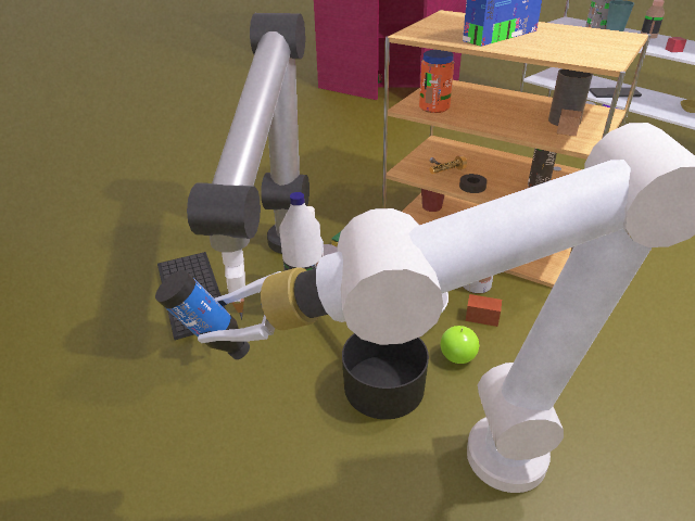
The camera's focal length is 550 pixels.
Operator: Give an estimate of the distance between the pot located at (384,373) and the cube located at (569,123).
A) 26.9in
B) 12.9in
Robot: A
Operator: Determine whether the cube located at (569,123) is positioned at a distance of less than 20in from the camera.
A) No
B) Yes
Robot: A
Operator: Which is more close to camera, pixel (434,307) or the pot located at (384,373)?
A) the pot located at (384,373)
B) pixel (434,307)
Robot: B
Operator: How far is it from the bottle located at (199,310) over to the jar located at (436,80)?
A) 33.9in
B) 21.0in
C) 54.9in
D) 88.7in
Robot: A
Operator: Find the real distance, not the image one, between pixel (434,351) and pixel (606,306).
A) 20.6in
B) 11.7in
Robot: A
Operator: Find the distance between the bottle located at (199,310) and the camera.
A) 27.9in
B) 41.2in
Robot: A
